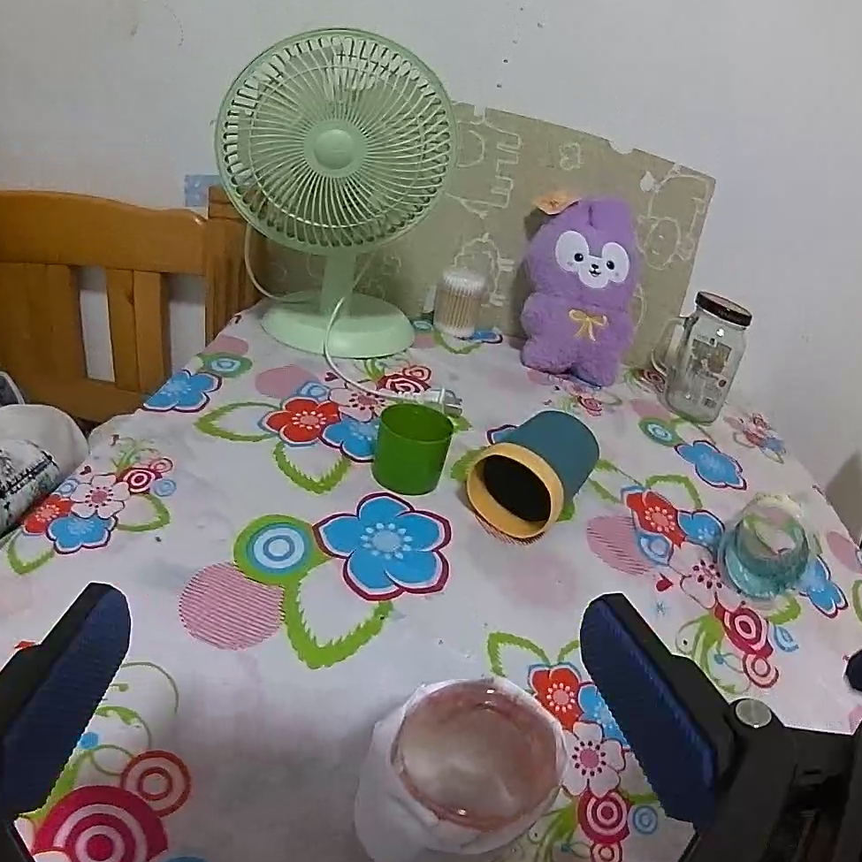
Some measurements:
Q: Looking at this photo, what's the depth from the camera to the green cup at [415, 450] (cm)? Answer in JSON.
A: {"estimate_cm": 36}
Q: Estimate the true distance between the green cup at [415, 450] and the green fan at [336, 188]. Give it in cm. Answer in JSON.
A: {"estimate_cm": 24}
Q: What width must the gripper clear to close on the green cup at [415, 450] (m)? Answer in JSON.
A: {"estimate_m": 0.05}
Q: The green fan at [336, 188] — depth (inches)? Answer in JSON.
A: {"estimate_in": 17}
